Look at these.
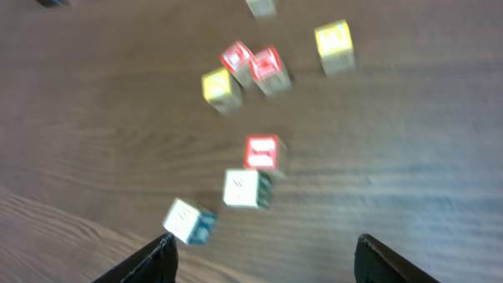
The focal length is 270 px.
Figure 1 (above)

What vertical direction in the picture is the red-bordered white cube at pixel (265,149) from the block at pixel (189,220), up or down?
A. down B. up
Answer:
B
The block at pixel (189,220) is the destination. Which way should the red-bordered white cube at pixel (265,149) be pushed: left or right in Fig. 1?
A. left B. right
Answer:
A
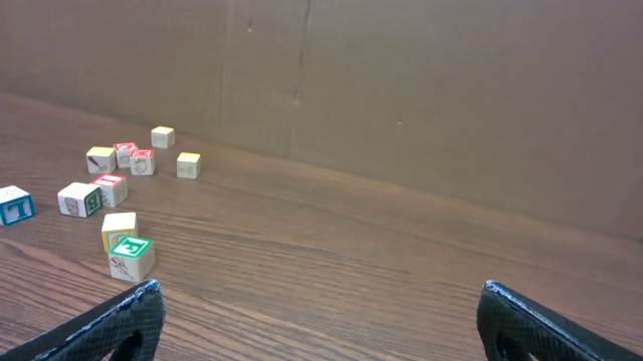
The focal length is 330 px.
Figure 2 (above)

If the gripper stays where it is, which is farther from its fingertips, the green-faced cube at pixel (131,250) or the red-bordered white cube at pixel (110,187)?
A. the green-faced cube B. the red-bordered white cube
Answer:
B
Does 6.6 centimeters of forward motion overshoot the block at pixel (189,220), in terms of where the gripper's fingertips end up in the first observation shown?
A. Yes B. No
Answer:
B
